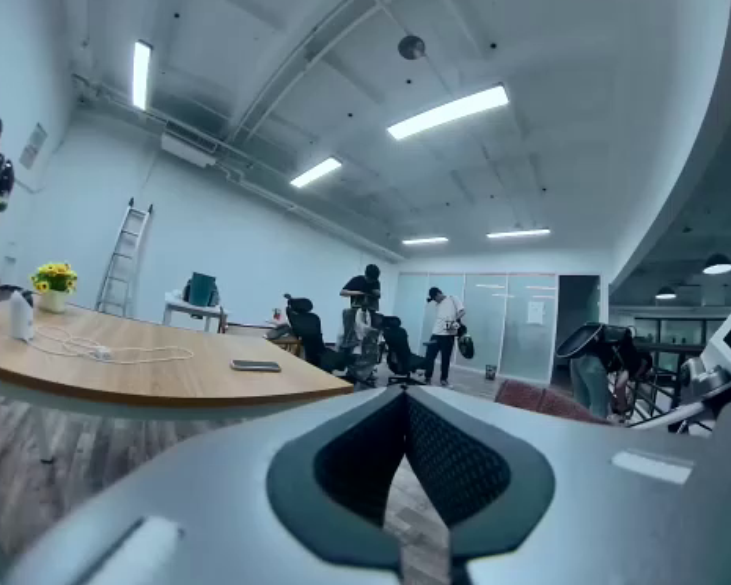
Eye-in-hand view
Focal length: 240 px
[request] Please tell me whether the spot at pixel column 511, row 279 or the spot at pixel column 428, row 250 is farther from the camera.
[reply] The spot at pixel column 428, row 250
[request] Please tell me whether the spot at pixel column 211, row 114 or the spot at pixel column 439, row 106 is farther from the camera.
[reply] The spot at pixel column 211, row 114
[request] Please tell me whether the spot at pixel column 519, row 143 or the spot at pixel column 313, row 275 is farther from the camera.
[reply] The spot at pixel column 313, row 275
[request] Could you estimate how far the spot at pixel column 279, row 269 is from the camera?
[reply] About 4.73 m
